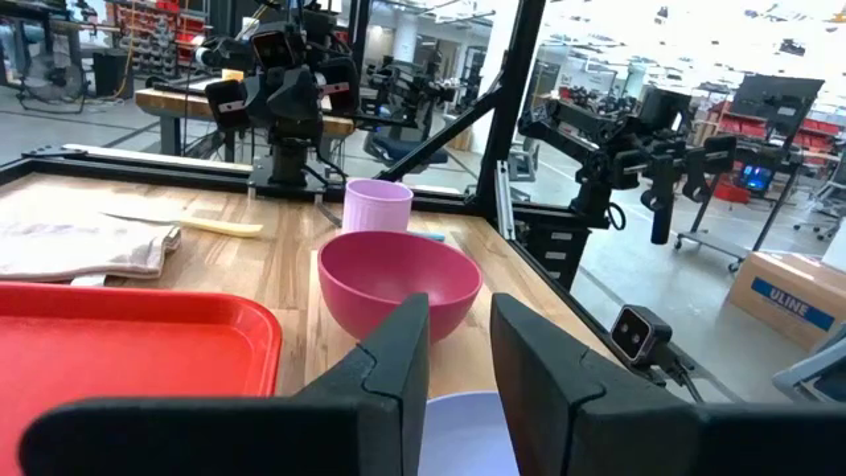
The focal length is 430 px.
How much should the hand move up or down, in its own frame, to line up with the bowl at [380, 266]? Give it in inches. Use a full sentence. In gripper coordinates, the vertical correction needed to align with the bowl at [380, 266] is 4.9 in down.
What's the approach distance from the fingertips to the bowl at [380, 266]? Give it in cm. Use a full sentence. The remaining forward travel before the fingers are even with the bowl at [380, 266] is 32.2 cm.
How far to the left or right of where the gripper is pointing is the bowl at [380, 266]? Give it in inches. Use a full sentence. The left/right displacement of the bowl at [380, 266] relative to the tool tip is 2.4 in to the left.
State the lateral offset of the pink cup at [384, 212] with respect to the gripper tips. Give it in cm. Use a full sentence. The left-right offset of the pink cup at [384, 212] with respect to the end effector is 6.3 cm to the left.
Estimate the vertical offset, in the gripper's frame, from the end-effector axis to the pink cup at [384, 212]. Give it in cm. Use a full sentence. The TCP, moving up or down in the tool frame to center on the pink cup at [384, 212], needs to go 9.1 cm down.
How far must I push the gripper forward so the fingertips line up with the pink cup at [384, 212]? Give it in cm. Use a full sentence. In the gripper's forward direction, the gap from the tips to the pink cup at [384, 212] measures 41.3 cm.
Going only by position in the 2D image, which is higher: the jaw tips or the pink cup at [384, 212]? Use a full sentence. The pink cup at [384, 212] is higher in the 2D image.
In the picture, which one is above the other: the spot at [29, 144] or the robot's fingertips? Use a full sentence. The spot at [29, 144] appears above the robot's fingertips in the picture.
